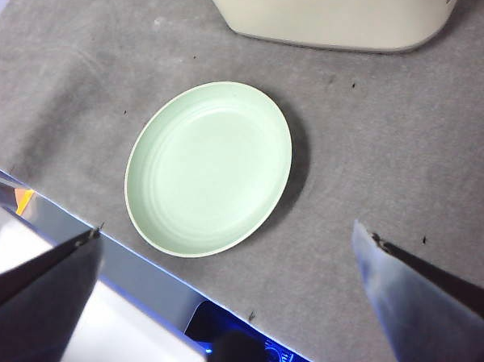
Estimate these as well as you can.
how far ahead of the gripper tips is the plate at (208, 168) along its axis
26.3 centimetres

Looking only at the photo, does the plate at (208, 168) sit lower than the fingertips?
no

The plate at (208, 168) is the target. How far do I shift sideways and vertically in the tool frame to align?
left: 2.6 centimetres / down: 7.5 centimetres

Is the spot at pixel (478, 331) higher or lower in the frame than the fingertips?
lower

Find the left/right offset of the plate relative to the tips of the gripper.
left: 2.6 centimetres

